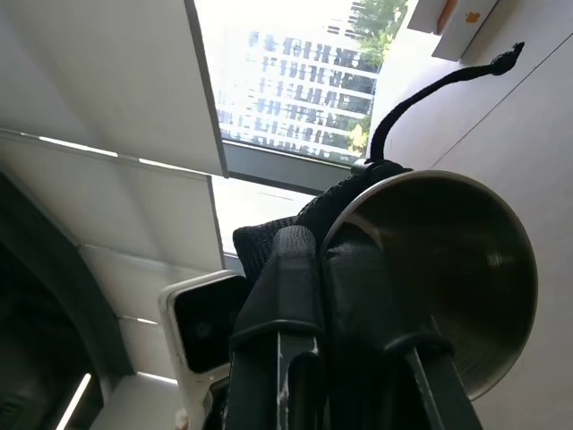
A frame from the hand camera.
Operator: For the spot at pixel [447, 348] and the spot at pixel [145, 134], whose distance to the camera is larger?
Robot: The spot at pixel [145, 134].
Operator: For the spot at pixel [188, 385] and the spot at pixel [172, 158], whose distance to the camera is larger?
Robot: The spot at pixel [172, 158].
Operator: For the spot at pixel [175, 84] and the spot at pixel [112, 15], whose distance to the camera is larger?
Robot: The spot at pixel [175, 84].
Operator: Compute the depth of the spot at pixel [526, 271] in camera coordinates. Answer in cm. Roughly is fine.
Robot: 10 cm.
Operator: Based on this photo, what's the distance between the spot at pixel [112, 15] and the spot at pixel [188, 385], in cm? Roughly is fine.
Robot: 88 cm.
